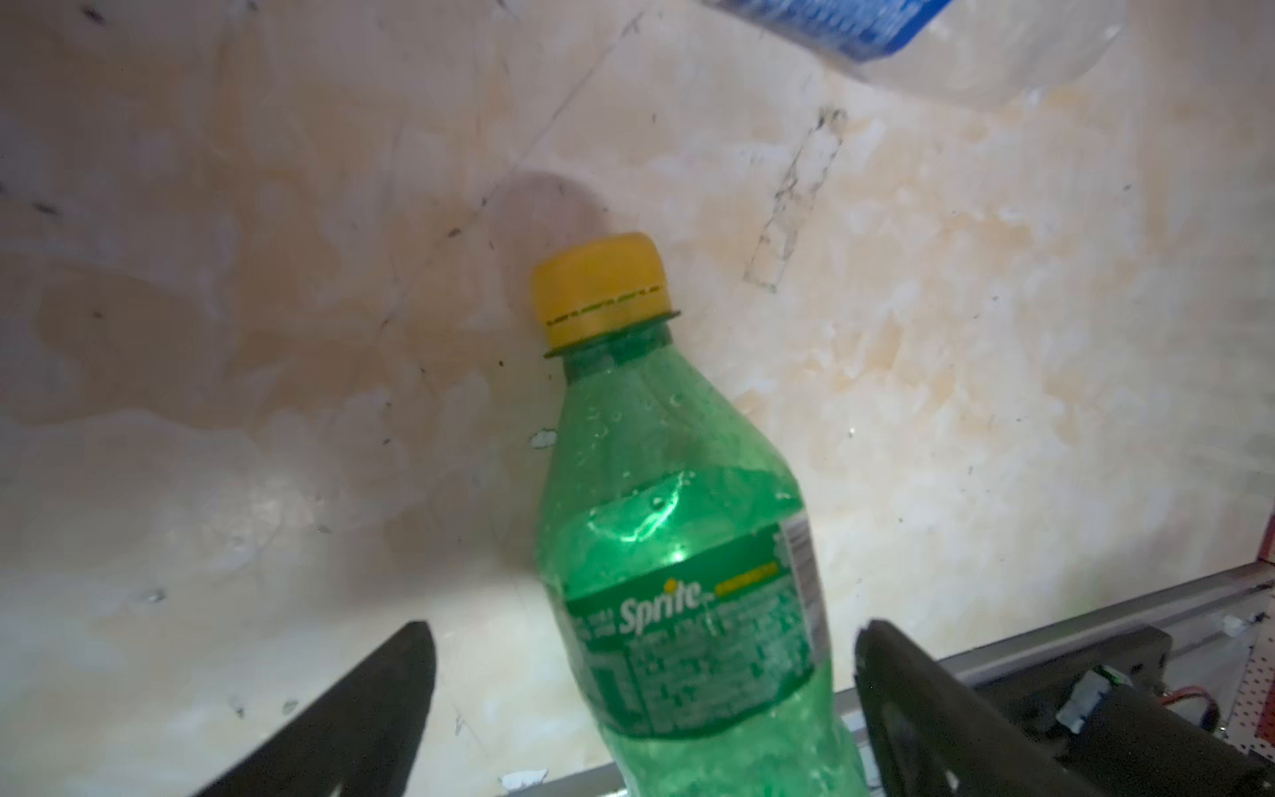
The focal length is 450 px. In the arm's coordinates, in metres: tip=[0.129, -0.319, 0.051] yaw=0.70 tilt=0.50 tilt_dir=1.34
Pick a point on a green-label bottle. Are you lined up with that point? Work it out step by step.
Green-label bottle: at (675, 554)
Going straight down, the gripper lands at: (644, 647)
Gap right in the image ≈ 0.003 m
Gap up in the image ≈ 0.024 m
Image right, in the arm's axes = (cos(yaw), sin(yaw)) = (cos(0.70), sin(0.70)) = (0.765, 0.644)
Image up, in the arm's axes = (-sin(yaw), cos(yaw)) = (-0.644, 0.765)
Move = gap right · image right + gap up · image up = 0.003 · (0.765, 0.644) + 0.024 · (-0.644, 0.765) = (-0.013, 0.020) m
New position = tip + move = (0.129, -0.319) + (-0.013, 0.020) = (0.116, -0.299) m
Distance to move = √((-0.013)² + 0.020²) = 0.024 m
Lined up (within 0.02 m)? 0.024 ≥ 0.02, so no
